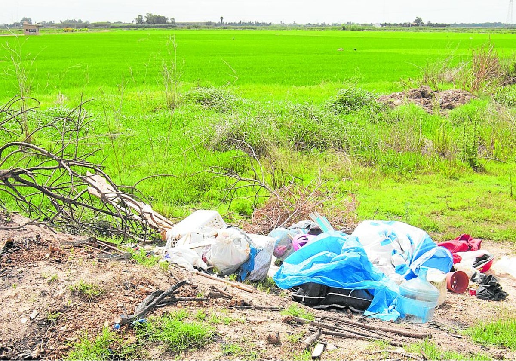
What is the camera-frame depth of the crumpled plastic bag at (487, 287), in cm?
470.3
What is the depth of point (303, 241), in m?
5.25
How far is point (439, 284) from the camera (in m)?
4.42
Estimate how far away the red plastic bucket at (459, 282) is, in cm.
482.0
